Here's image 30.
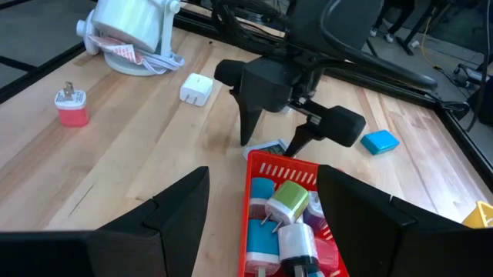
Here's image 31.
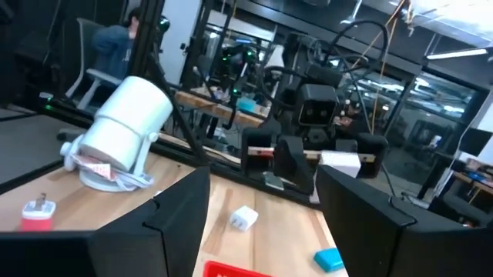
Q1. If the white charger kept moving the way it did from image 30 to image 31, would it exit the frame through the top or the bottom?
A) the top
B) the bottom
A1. B

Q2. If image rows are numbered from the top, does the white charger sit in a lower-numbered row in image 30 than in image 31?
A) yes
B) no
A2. A

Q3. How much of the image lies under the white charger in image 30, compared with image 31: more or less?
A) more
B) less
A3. A

